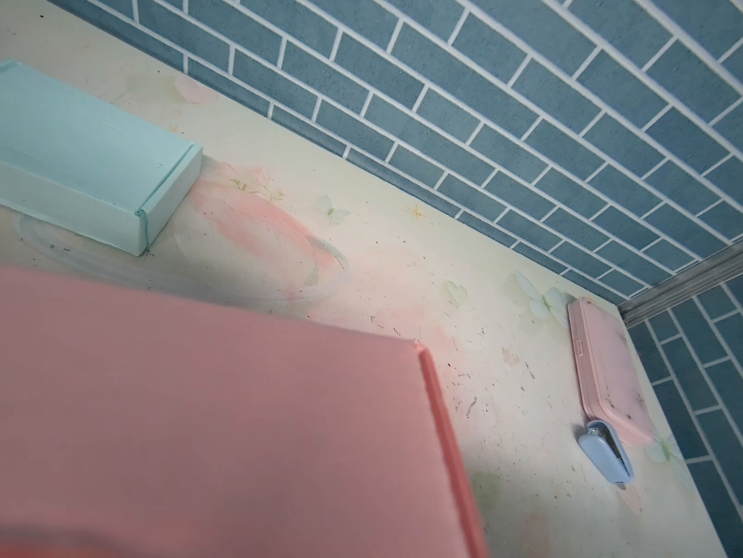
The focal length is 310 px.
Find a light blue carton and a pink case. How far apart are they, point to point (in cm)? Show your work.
Light blue carton: pixel (10, 134), depth: about 23.3 cm
Pink case: pixel (614, 403), depth: about 40.1 cm
Offset across the image: about 62.9 cm
Depth offset = 40.1 - 23.3 = 16.8 cm
Straight-line distance = sqrt(offset across the image^2 + depth offset^2) = sqrt(62.9^2 + 16.8^2) = 65.1 cm
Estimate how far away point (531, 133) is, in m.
0.45
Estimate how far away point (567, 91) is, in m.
0.40
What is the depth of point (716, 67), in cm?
36.7
